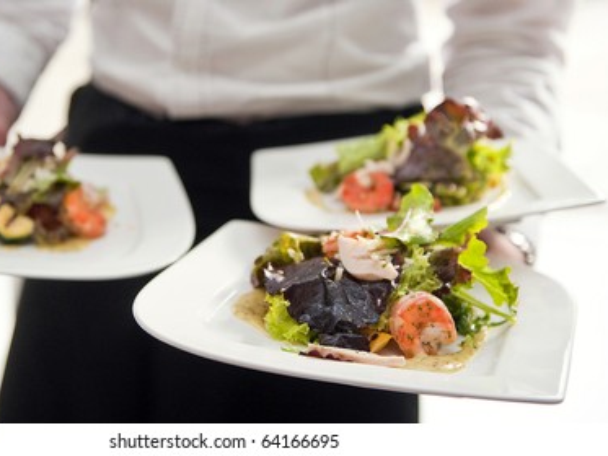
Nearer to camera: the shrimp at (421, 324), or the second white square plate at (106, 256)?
the shrimp
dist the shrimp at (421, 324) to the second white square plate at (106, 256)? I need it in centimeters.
28.4 centimeters
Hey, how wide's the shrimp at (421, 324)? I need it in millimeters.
43 millimeters
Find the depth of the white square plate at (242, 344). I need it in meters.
1.096 meters
